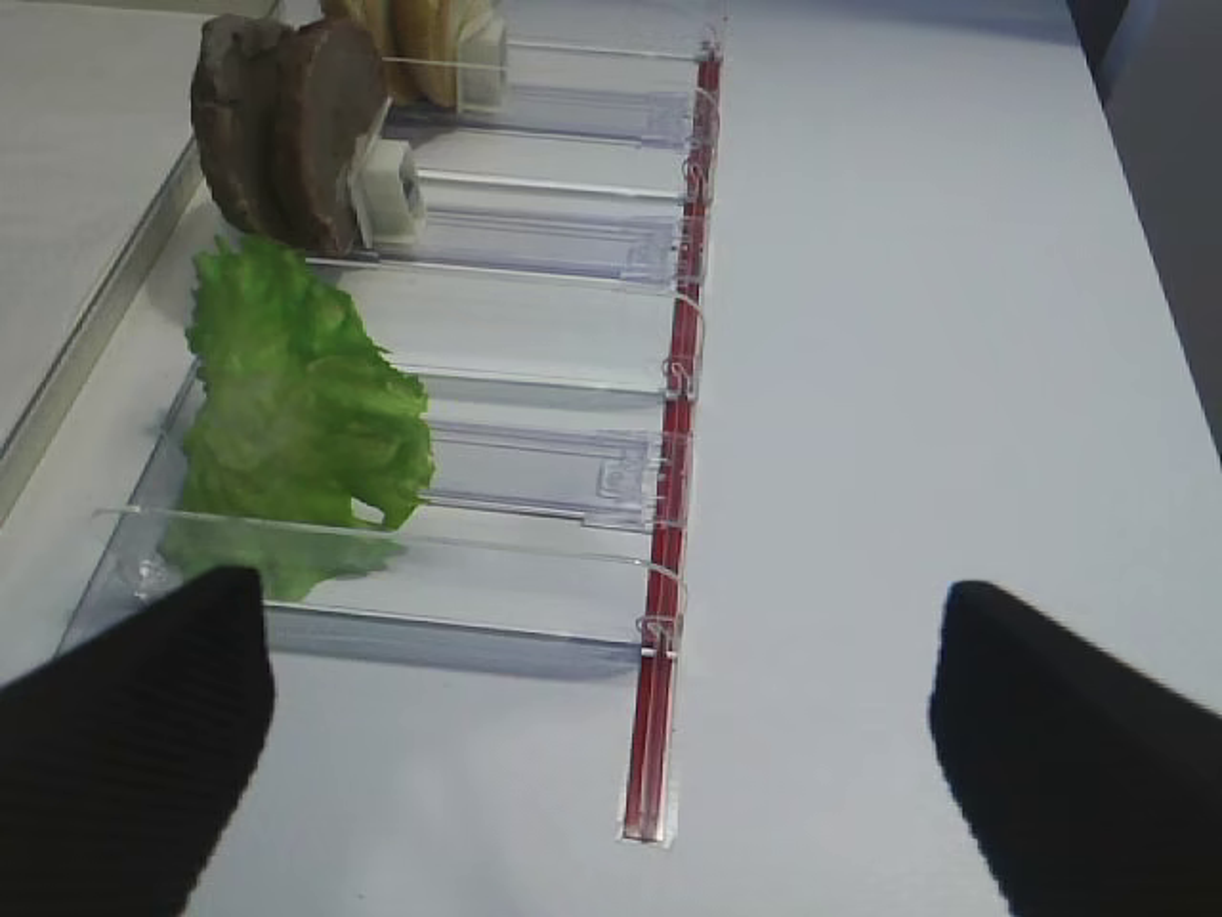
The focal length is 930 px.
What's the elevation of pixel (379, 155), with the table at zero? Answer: Measured up from the table, pixel (379, 155) is at 4.6 cm.
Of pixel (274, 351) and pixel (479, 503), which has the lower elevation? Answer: Of pixel (274, 351) and pixel (479, 503), pixel (479, 503) is lower.
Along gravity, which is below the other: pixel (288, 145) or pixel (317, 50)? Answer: The one that's lower is pixel (288, 145).
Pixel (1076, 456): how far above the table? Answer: Pixel (1076, 456) is 0.0 cm above the table.
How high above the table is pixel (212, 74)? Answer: Relative to the table, the height of pixel (212, 74) is 9.2 cm.
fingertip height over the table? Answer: The fingertips are 16.9 cm off the table.
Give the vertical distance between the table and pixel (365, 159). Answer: Measured up from the table, pixel (365, 159) is at 4.7 cm.
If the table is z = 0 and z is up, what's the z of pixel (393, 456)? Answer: Relative to the table, the height of pixel (393, 456) is 4.7 cm.
